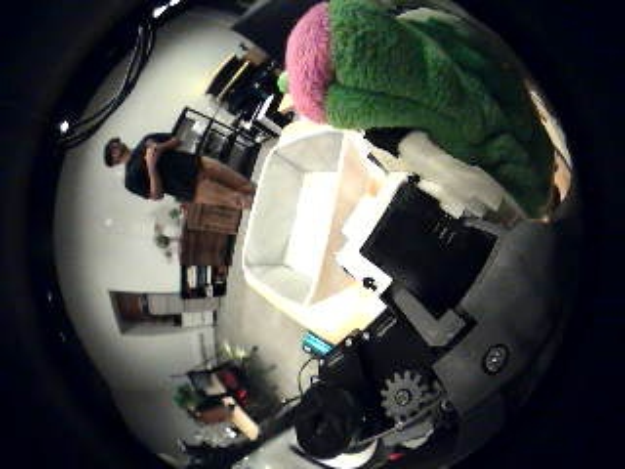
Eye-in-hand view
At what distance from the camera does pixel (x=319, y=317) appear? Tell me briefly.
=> Approximately 39 cm.
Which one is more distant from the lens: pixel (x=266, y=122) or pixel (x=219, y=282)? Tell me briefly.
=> Pixel (x=219, y=282), it's more distant.
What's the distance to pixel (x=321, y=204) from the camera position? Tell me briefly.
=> Depth: 43 cm.
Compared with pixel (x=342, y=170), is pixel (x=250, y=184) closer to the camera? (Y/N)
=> N.
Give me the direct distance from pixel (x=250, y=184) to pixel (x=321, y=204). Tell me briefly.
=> I'd say 118 cm.
